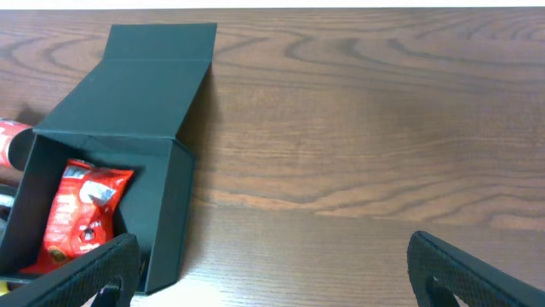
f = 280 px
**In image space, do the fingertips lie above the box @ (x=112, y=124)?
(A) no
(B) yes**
A

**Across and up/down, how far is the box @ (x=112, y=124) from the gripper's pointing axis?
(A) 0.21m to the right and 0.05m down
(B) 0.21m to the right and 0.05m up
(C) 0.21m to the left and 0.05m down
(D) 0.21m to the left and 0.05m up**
C

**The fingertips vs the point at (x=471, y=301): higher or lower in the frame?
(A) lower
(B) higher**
B

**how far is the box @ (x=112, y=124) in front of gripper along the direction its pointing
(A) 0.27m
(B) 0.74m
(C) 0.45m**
A

